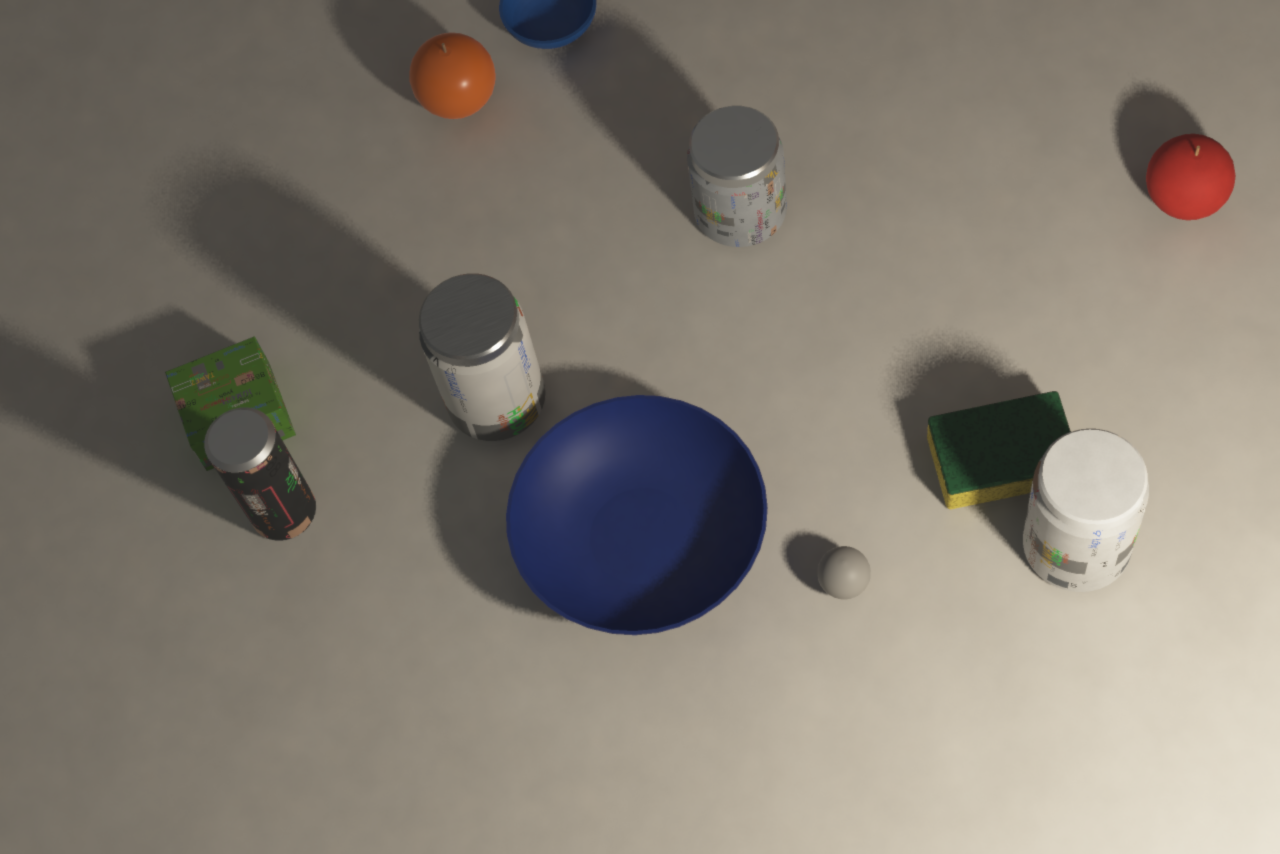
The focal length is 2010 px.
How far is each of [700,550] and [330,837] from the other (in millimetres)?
348

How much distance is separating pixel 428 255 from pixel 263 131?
0.20m

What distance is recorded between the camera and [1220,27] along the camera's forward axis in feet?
5.62

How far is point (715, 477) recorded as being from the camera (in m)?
1.55

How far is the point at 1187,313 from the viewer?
1.59m

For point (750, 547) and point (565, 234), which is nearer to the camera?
point (750, 547)

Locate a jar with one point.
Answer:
(1085, 510)

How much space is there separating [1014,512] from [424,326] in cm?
46.8

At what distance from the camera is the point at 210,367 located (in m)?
1.60

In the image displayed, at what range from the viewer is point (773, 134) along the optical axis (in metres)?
1.58

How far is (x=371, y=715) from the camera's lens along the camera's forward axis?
1.50 meters

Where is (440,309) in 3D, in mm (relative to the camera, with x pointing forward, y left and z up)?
(1500, 149, 88)

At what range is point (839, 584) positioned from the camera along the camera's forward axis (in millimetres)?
1481

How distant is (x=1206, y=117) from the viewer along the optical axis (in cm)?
167.2

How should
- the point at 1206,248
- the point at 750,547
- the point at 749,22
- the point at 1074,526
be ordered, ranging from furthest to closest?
1. the point at 749,22
2. the point at 1206,248
3. the point at 750,547
4. the point at 1074,526

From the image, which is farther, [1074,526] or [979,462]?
[979,462]

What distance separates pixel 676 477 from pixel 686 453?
21mm

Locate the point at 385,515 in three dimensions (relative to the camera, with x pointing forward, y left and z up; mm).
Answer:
(1580, 200, -70)
